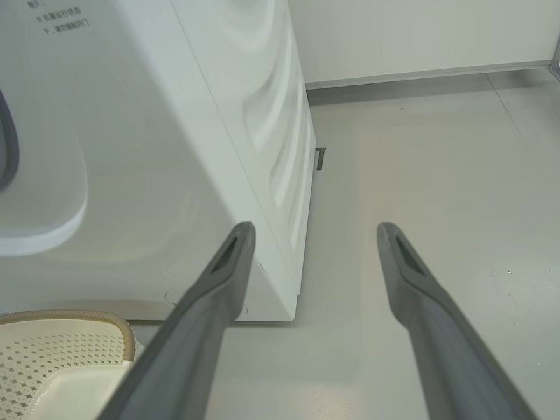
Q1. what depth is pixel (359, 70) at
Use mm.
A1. 781 millimetres.

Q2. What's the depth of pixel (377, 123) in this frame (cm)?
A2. 79.5 centimetres.

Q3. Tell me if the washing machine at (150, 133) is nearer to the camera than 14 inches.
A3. Yes.

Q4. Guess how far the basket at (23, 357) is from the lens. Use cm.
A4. 46.9 centimetres.

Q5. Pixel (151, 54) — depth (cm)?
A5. 19.6 centimetres.

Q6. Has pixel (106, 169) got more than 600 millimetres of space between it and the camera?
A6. No.

